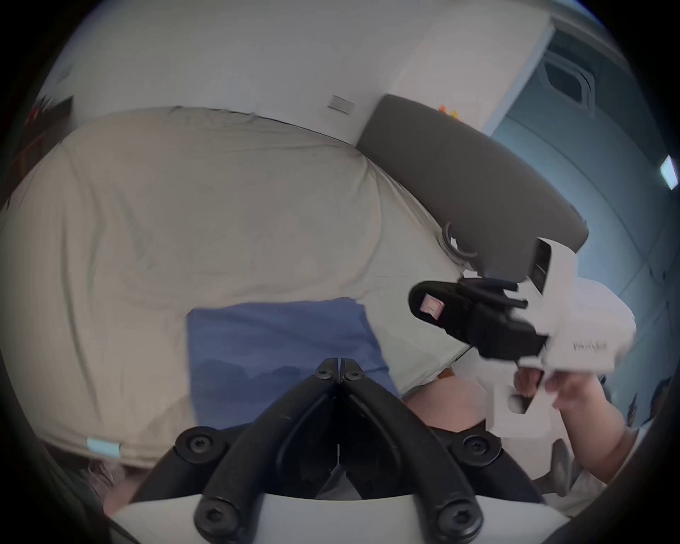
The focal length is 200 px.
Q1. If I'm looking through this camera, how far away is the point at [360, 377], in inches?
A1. That's 3.4 inches.

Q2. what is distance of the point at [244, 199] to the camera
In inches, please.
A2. It's about 14.6 inches away.

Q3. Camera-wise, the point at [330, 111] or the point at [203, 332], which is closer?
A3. the point at [203, 332]

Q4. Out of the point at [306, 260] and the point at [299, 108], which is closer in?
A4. The closer one is the point at [306, 260].

